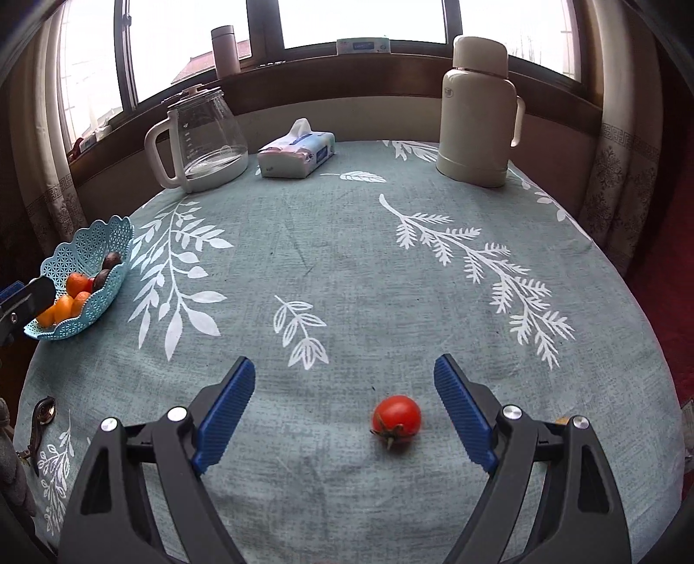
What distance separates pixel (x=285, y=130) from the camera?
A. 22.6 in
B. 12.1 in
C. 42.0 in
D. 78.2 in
A.
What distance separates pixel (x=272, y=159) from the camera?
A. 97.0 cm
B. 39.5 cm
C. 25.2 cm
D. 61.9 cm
B.
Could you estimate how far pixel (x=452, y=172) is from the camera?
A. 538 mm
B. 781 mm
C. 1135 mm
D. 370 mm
D.
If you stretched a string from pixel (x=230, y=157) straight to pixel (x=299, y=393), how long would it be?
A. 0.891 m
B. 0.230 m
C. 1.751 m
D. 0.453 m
D.
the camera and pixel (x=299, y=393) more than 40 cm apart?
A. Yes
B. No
B.
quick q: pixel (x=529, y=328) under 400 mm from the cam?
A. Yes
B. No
A.
